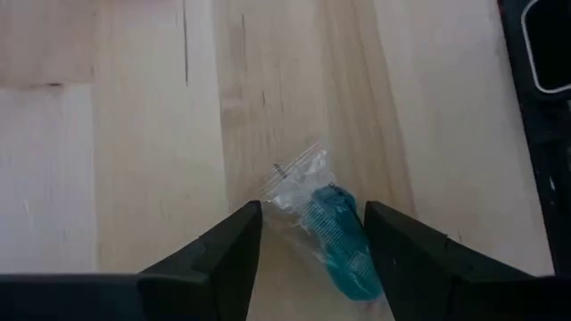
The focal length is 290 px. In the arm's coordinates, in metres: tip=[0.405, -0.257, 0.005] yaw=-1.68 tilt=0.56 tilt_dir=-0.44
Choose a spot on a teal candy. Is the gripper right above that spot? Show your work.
Teal candy: at (338, 241)
Spot straight below the gripper: (314, 213)
Error right in the picture: about 0.006 m
Error up in the picture: about -0.009 m
Picture right, in the arm's axes = (cos(yaw), sin(yaw)) = (cos(-1.68), sin(-1.68)) = (-0.109, -0.994)
Picture up, in the arm's axes = (-sin(yaw), cos(yaw)) = (0.994, -0.109)
Move = error right * picture right + error up * picture up = 0.006 * (-0.109, -0.994) + (-0.009) * (0.994, -0.109) = (-0.010, -0.005) m
Goal = tip + move = (0.405, -0.257) + (-0.010, -0.005) = (0.395, -0.262) m
Length of the move = sqrt((-0.010)^2 + (-0.005)^2) = 0.011 m
Lined up (within 0.02 m)? 0.011 < 0.02, so yes
